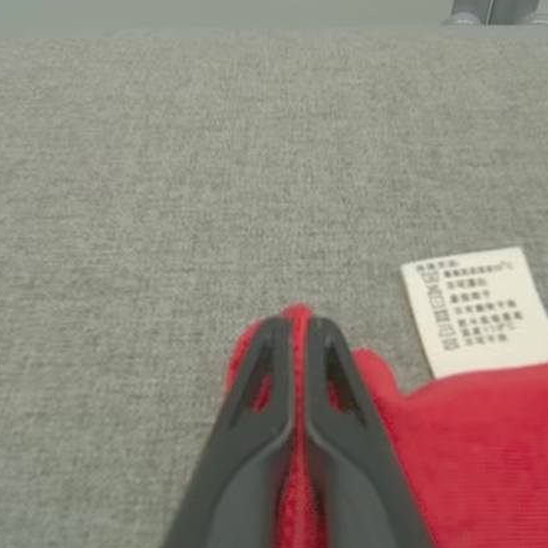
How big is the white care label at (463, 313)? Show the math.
True span ≈ 2.6 cm
Endpoints: (414, 321), (541, 302)
Span in the image = sqrt((541 - 414)^2 + (321 - 302)^2) = 128 px
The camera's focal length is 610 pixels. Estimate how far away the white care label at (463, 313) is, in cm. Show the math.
Distance from the camera = focal length * true span / span in the image = 610 * 2.6 / 128 = 12.4 cm
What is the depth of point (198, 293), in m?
0.129
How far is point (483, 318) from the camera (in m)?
0.121
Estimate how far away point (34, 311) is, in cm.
12.9
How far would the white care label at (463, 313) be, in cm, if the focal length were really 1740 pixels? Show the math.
Distance from the camera = focal length * true span / span in the image = 1740 * 2.6 / 128 = 35.3 cm
